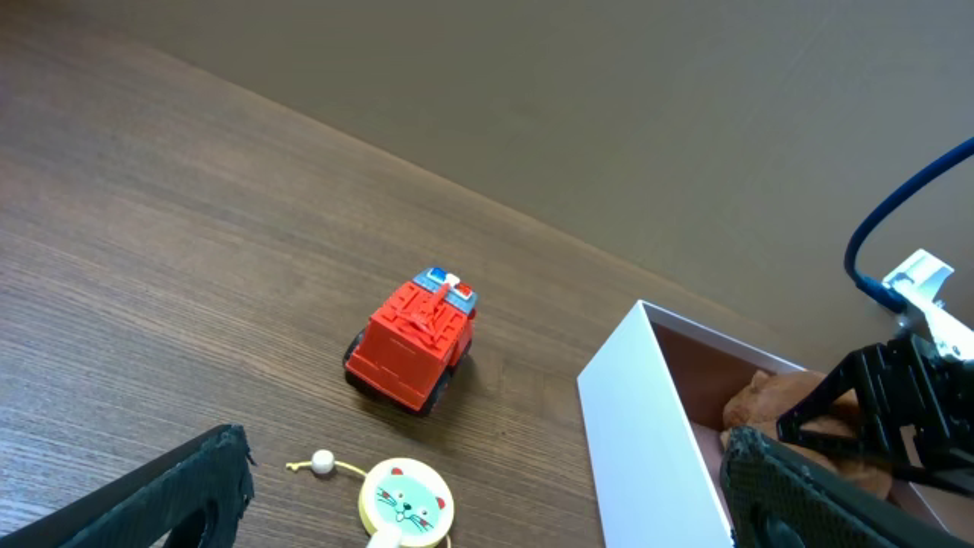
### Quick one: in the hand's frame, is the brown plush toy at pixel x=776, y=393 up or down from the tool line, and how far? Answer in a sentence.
In gripper coordinates, the vertical correction needed to align with the brown plush toy at pixel x=776, y=393 is 16.9 centimetres down.

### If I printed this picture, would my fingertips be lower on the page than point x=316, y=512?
No.

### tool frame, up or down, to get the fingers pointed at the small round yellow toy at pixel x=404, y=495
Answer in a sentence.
In the tool frame, pointing straight at the small round yellow toy at pixel x=404, y=495 requires the gripper to move down.

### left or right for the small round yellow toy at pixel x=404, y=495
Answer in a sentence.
Relative to the end effector, the small round yellow toy at pixel x=404, y=495 falls on the left.

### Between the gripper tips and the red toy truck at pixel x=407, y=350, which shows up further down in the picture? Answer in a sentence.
The gripper tips are further down in the picture.

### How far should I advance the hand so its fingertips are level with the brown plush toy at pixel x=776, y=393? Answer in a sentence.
Along where the gripper points, the separation between its tips and the brown plush toy at pixel x=776, y=393 is 22.1 centimetres.

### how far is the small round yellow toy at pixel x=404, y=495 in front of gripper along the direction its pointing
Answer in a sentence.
Along the tool axis, the small round yellow toy at pixel x=404, y=495 sits beyond the tool tip by 10.9 centimetres.

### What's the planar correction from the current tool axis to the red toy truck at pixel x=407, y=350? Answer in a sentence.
To line the gripper up with the red toy truck at pixel x=407, y=350 in its own frame, it should move 4.4 centimetres left and 8.4 centimetres down.

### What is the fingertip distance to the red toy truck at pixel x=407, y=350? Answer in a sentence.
Measured at the fingertips, my distance to the red toy truck at pixel x=407, y=350 is 18.0 centimetres.

